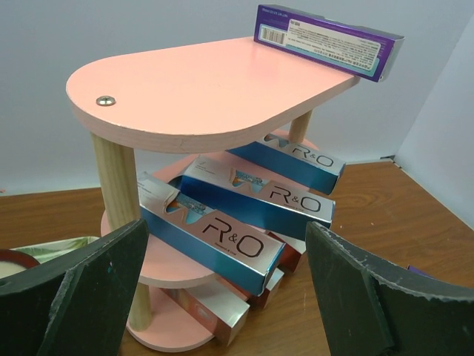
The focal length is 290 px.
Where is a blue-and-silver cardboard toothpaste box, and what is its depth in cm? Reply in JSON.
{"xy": [234, 250], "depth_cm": 27.8}
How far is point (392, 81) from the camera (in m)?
0.785
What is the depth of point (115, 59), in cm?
28.0
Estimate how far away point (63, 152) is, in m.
0.618
